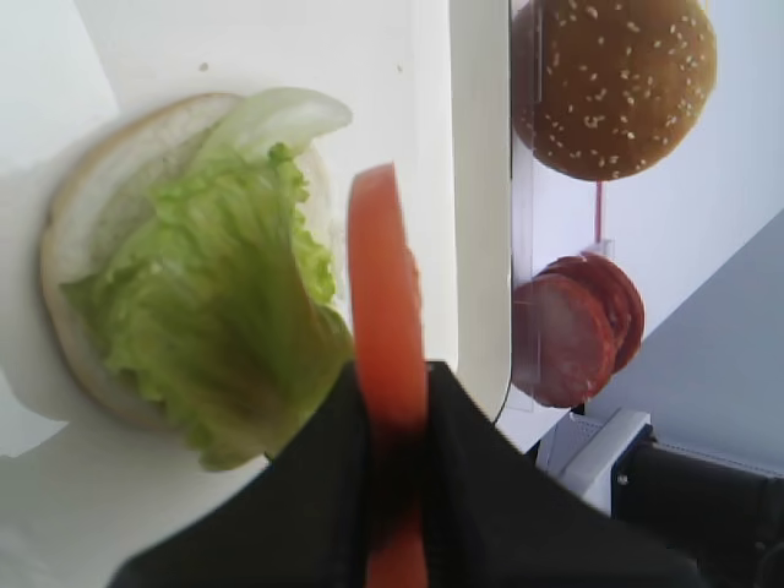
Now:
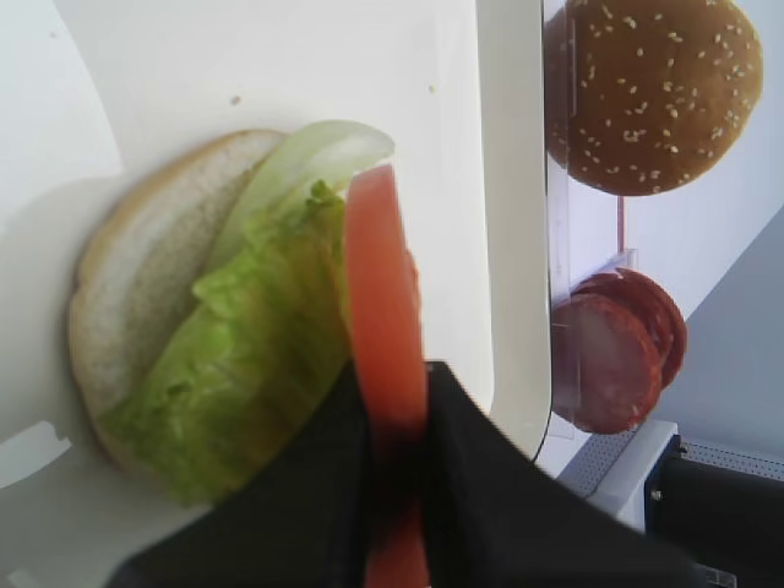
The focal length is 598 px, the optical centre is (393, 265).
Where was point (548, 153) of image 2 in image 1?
[515, 138]
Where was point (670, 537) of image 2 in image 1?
[635, 519]
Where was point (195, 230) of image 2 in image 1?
[157, 178]
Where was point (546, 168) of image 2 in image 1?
[512, 152]
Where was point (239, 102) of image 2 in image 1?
[207, 68]
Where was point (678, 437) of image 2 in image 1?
[650, 427]
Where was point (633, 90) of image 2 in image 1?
[594, 77]
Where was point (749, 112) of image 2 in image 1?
[702, 101]
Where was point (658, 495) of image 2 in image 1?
[624, 480]
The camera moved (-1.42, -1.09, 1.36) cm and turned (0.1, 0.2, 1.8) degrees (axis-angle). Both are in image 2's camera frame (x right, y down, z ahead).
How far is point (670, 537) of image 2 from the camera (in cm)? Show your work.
Same point in image 1: (635, 519)
Lens distortion: small
With the camera's turn undone = (635, 519) rotated by (-0.1, -0.2, -1.8) degrees = (641, 512)
Shift in x = 641 - 670 = -29 px
Pixels from centre = 641 - 393 = 248 px
Depth = (focal length * move right - pixels from centre * move ahead) / shift = (598 * (-1.42) - 248 * 1.36) / (-29) = (-849.16 - 337.28) / (-29) = -1186.44 / (-29) = 40.9 cm
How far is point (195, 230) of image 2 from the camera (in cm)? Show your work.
Same point in image 1: (157, 178)
Lens distortion: small
With the camera's turn undone = (157, 178) rotated by (-0.1, -0.2, -1.8) degrees = (152, 186)
Shift in y = 186 - 230 = -44 px
Pixels from centre = 186 - 265 = -79 px
Depth = (focal length * move down - pixels from centre * move ahead) / shift = (598 * (-1.09) - (-79) * 1.36) / (-44) = (-651.82 - (-107.44)) / (-44) = -544.38 / (-44) = 12.4 cm
